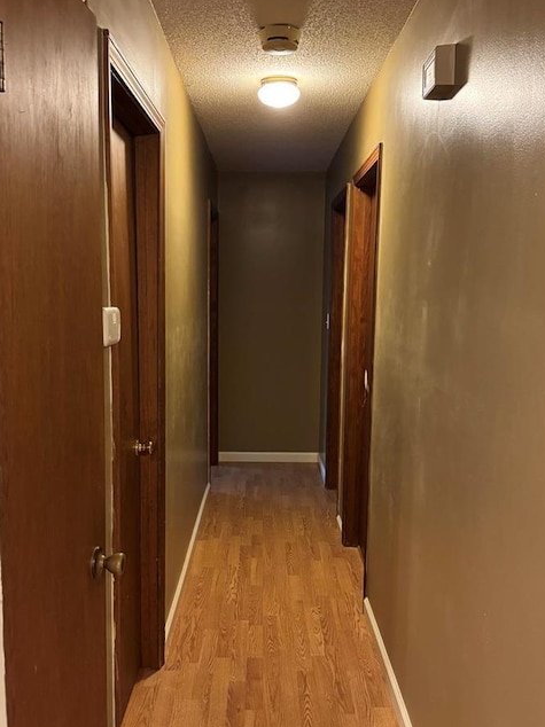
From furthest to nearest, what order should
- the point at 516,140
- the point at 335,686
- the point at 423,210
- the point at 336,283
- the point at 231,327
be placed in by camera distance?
the point at 231,327 > the point at 336,283 > the point at 335,686 > the point at 423,210 > the point at 516,140

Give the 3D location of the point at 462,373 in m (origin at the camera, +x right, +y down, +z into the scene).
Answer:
(0.47, 0.02, 1.63)

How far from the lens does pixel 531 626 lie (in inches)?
45.8

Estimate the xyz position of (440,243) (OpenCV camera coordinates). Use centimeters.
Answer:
(47, -34, 188)

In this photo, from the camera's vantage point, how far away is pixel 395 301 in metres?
2.51

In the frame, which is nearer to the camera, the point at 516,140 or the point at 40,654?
the point at 40,654

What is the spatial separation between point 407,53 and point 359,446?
210cm

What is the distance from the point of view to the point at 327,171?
5241 mm

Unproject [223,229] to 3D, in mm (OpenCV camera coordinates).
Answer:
(-408, -1097, 5423)

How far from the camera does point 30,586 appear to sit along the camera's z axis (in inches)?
40.8

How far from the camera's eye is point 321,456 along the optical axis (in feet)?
17.6

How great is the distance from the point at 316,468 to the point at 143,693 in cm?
322

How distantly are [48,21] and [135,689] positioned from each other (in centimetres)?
220

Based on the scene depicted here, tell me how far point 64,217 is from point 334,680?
82.2 inches

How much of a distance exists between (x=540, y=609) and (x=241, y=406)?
177 inches

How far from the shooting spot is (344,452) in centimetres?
393

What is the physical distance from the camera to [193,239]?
354 centimetres

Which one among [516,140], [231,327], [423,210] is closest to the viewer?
[516,140]

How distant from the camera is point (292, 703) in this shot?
7.72ft

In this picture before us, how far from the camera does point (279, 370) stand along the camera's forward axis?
217 inches

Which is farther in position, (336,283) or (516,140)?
(336,283)

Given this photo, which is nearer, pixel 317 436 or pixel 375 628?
pixel 375 628

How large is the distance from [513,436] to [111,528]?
996 mm
